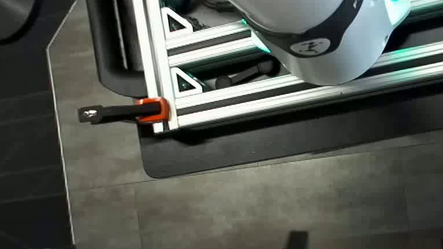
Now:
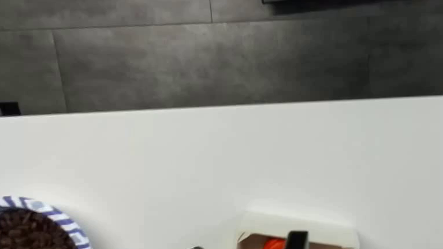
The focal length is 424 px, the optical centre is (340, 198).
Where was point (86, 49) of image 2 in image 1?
[158, 197]
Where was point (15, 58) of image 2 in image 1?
[106, 208]
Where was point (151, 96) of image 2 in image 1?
[207, 234]
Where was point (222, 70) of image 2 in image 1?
[267, 207]
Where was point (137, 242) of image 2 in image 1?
out of view
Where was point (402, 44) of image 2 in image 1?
[437, 170]
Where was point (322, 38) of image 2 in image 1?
[357, 171]
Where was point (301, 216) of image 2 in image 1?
out of view
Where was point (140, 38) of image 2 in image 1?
[199, 185]
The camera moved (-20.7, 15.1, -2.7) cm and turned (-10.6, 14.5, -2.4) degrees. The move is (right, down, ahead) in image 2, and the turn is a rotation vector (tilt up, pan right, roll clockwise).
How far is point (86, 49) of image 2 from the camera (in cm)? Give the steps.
Match in image 1: (158, 197)
Lens distortion: small
With the camera's turn undone = (158, 197) rotated by (10.6, -14.5, 2.4) degrees = (8, 99)
Shift in x = 8 - 86 = -78 px
Pixels from centre = 8 - 340 = -332 px
Depth = (focal length · move right - pixels from centre · move ahead) / shift = (424 · (-20.7) - (-332) · (-2.7)) / (-78) = (-8776.8 - 896.4) / (-78) = -9673.2 / (-78) = 124.0 cm
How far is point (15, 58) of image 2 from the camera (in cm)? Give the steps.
Match in image 1: (106, 208)
Lens distortion: small
With the camera's turn undone = (106, 208) rotated by (10.6, -14.5, 2.4) degrees = (-66, 108)
Shift in x = -66 - 15 = -81 px
Pixels from centre = -66 - 340 = -406 px
Depth = (focal length · move right - pixels from centre · move ahead) / shift = (424 · (-20.7) - (-406) · (-2.7)) / (-81) = (-8776.8 - 1096.2) / (-81) = -9873 / (-81) = 121.9 cm
